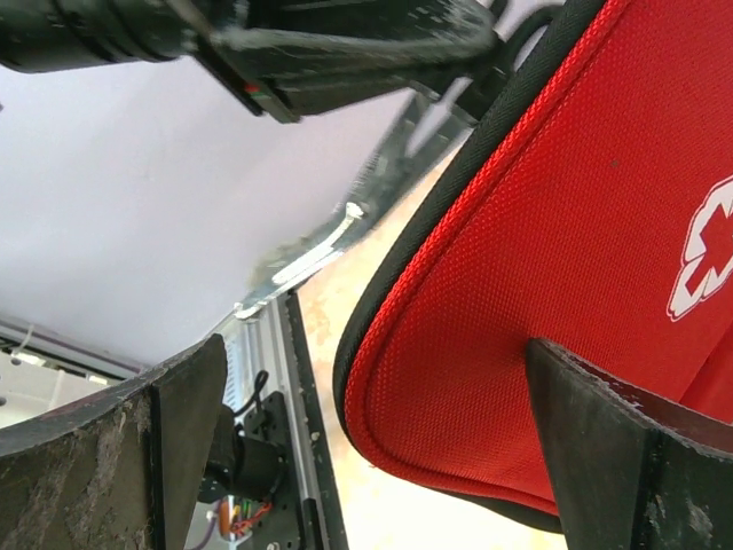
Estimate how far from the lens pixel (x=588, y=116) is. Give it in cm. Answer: Maybe 12.2 centimeters.
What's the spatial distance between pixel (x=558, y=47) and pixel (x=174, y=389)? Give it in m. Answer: About 0.119 meters, straight-line.
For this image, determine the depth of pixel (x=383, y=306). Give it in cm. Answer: Roughly 11.8 centimeters from the viewpoint.
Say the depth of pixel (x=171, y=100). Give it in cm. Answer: 57.9 centimeters from the camera.
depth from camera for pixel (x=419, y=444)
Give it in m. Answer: About 0.138 meters.
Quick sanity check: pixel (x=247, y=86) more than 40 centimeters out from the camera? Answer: No.
